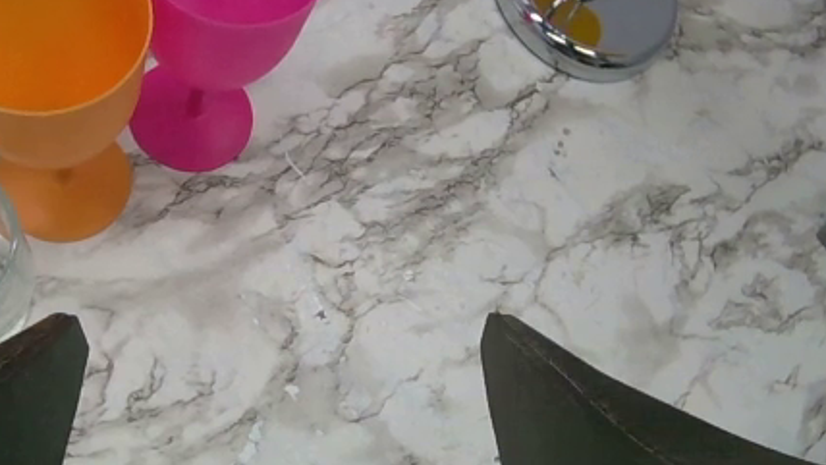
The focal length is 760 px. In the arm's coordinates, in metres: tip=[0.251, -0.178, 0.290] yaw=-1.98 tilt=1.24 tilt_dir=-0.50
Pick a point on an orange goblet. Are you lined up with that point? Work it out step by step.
Orange goblet: at (29, 8)
Going straight down, the gripper lands at: (168, 445)
Error right in the picture ≈ -0.081 m
Error up in the picture ≈ 0.166 m
Picture right, in the arm's axes = (cos(yaw), sin(yaw)) = (cos(-1.98), sin(-1.98)) = (-0.398, -0.917)
Picture up, in the arm's axes = (-sin(yaw), cos(yaw)) = (0.917, -0.398)
Move = error right × picture right + error up × picture up = -0.081 × (-0.398, -0.917) + 0.166 × (0.917, -0.398) = (0.184, 0.008) m
New position = tip + move = (0.251, -0.178) + (0.184, 0.008) = (0.435, -0.170) m
Distance to move = √(0.184² + 0.008²) = 0.184 m
Lined up (within 0.02 m)? 0.184 ≥ 0.02, so no
